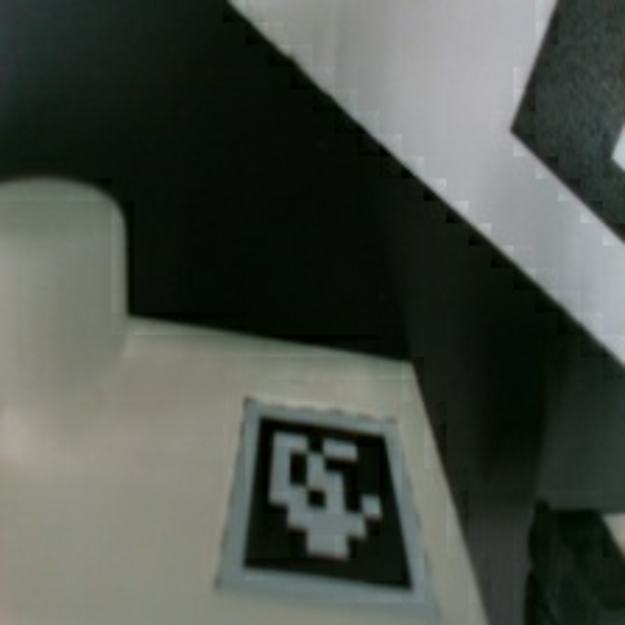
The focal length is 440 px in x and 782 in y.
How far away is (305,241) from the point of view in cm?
8.3

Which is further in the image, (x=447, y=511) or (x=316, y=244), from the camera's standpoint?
(x=316, y=244)

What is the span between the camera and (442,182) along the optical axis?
81mm

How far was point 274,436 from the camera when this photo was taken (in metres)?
0.07

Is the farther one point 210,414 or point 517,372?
point 517,372

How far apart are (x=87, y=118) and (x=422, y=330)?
0.07 meters

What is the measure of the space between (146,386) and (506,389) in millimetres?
69

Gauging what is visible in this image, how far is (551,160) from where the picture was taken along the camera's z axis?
0.08m

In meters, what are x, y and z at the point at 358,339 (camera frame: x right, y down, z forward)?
(0.008, 0.004, 0.087)

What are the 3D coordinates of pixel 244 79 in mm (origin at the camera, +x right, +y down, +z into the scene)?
(-13, -22, 77)

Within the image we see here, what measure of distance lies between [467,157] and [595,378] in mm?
39

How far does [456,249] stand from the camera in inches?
3.31

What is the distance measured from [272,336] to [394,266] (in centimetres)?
2.5

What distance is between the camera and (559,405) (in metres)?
0.09

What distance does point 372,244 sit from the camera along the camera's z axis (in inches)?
3.28

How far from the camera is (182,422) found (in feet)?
0.22

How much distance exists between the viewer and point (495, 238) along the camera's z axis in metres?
0.08

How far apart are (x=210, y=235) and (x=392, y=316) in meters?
0.04

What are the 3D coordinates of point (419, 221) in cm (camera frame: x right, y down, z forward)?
(1.9, -0.9, 8.3)

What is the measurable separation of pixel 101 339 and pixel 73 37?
3.3 cm
